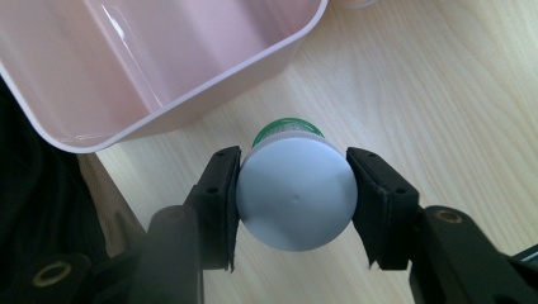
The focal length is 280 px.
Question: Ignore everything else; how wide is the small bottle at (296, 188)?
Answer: 4.0 centimeters

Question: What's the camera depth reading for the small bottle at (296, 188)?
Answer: 8.7 centimeters

